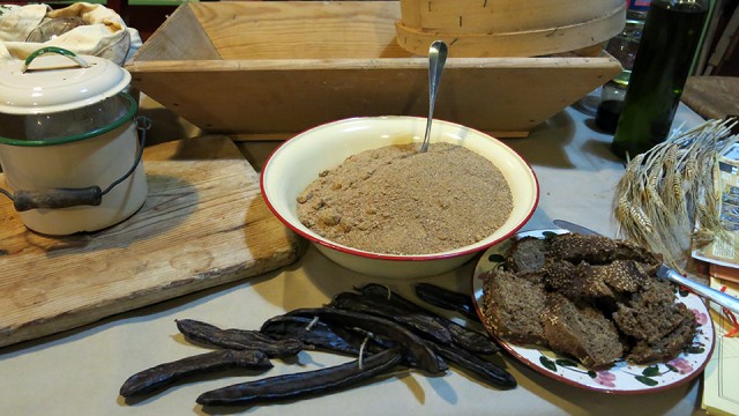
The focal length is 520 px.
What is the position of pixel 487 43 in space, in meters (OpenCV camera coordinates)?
(0.25, -0.34, 1.08)

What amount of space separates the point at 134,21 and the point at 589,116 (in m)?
1.82

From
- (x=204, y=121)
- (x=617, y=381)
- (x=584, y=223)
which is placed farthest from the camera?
(x=204, y=121)

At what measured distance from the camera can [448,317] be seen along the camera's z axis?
761 mm

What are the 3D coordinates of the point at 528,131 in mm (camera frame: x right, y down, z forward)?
(367, -178, 1200)

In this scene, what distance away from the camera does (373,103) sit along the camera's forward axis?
1.06 m

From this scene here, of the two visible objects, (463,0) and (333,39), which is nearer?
(463,0)

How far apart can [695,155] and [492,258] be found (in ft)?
1.69

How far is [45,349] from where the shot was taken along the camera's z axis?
0.72 meters

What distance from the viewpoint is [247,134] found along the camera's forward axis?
1.18 metres

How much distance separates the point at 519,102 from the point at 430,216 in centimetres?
42

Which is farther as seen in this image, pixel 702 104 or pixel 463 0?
pixel 702 104

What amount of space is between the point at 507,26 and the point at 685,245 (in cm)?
53

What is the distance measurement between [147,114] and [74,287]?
64 cm

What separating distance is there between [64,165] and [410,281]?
0.56 metres

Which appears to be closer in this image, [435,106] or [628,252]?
[628,252]

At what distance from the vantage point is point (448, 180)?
838 mm

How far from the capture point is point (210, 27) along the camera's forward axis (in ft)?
4.52

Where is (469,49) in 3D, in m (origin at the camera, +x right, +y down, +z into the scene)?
(0.21, -0.34, 1.10)

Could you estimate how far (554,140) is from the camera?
121 cm

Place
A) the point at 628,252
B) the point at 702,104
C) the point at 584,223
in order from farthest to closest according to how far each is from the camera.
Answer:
1. the point at 702,104
2. the point at 584,223
3. the point at 628,252

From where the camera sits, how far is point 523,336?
657 millimetres

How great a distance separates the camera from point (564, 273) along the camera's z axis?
2.31 ft
